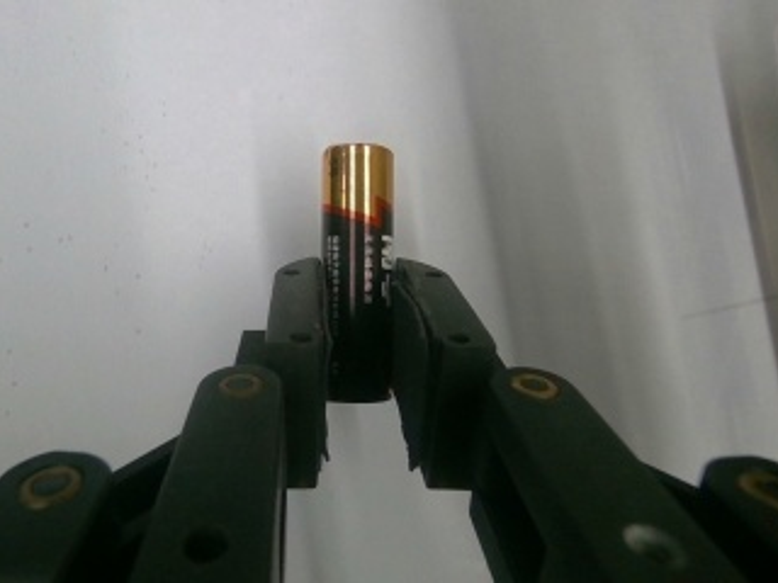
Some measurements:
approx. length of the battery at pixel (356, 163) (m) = 0.05
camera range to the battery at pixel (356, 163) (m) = 0.09
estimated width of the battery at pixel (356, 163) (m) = 0.01
